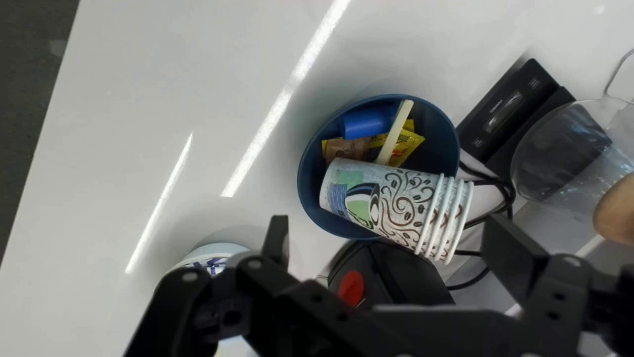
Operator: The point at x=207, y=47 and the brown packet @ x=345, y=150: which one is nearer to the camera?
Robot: I'd say the point at x=207, y=47.
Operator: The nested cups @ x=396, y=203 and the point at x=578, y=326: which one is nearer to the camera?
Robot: I'd say the point at x=578, y=326.
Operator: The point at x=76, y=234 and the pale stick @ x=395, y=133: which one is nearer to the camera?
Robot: I'd say the pale stick @ x=395, y=133.
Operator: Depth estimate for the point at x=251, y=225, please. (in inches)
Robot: Somewhere near 18.3 inches.
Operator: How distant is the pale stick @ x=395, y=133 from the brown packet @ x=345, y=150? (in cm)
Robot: Close to 6.6 centimetres.
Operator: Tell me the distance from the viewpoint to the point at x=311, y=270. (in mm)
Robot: The camera is 531 millimetres from the point at x=311, y=270.
